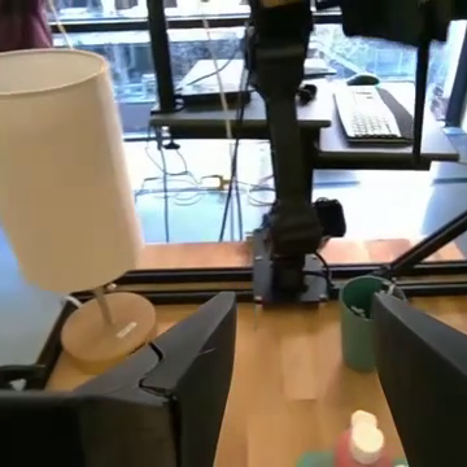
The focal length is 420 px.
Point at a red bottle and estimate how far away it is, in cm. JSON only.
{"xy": [358, 448], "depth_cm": 34.8}
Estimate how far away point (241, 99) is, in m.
1.11
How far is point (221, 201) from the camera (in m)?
2.55
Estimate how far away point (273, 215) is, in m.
0.66
